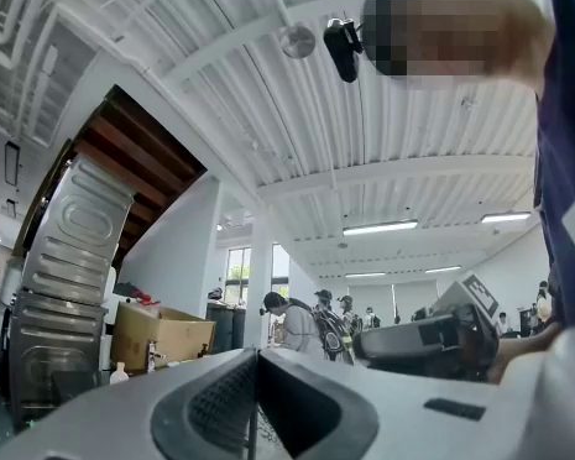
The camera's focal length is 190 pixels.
Camera-to-spot at (119, 375) range? About 39 cm.
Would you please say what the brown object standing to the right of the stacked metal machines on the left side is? It is an open cardboard box.
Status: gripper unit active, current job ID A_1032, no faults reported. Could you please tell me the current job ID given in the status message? The current job ID is A_1032.
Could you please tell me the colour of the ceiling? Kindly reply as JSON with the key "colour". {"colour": "white"}
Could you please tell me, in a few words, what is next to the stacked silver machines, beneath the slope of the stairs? A cardboard box
